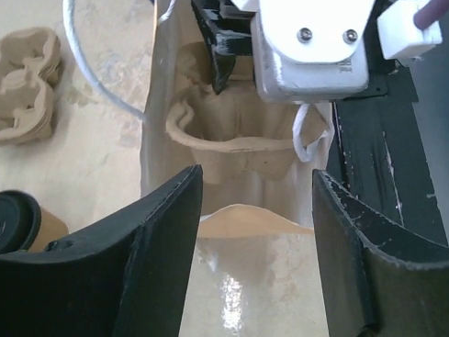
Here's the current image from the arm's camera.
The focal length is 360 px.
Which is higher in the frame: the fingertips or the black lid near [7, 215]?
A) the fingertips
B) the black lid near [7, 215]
A
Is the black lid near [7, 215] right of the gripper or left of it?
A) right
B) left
B
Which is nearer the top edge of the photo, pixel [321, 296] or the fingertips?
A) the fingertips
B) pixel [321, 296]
A
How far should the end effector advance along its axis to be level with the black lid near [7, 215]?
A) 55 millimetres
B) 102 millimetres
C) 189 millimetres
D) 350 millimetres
B
